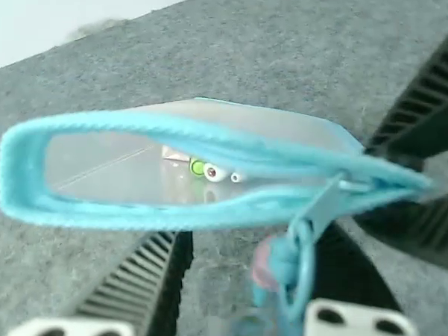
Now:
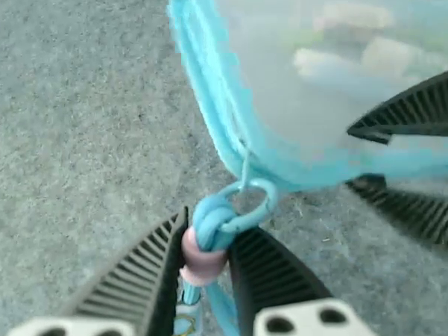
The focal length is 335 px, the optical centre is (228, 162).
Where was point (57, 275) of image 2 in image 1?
out of view
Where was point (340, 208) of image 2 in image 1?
hidden
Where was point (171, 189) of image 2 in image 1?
hidden
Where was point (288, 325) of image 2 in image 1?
on the gripper
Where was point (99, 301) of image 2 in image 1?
on the gripper
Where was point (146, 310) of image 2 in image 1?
on the gripper
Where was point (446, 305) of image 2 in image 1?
out of view
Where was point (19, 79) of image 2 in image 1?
out of view
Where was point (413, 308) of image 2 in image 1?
out of view
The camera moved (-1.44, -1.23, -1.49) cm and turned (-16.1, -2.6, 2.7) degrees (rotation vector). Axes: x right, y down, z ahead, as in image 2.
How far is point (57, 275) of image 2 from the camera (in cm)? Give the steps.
Match in image 1: out of view, so can't triangulate
Depth ≈ 24.9 cm
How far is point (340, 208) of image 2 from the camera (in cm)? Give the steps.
Match in image 1: hidden, so can't triangulate
Depth ≈ 22.0 cm
